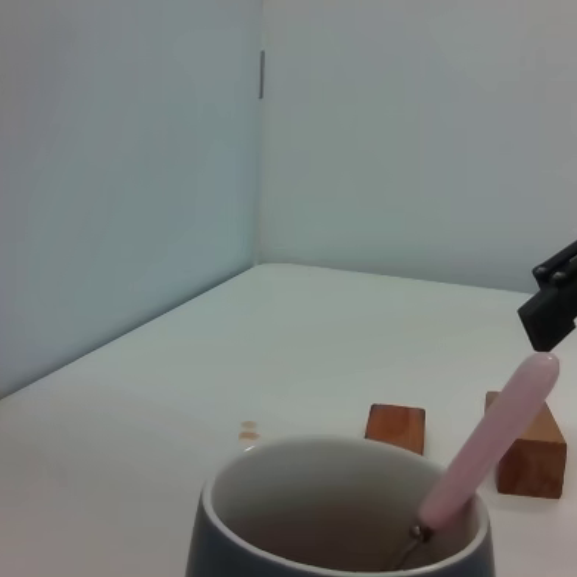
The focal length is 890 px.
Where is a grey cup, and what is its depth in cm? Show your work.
Location: (445, 570)
Edge pixels: (195, 529), (489, 529)
Span in pixels = 489 − 195 = 294 px
True span ≈ 7.8 cm
Distance = focal length × true span ÷ span in pixels = 890 × 7.8 ÷ 294 = 23.6 cm
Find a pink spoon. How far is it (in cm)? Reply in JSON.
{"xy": [520, 401], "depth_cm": 26.3}
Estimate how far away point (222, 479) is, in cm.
26.5
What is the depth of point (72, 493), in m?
0.437
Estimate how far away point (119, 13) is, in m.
0.627
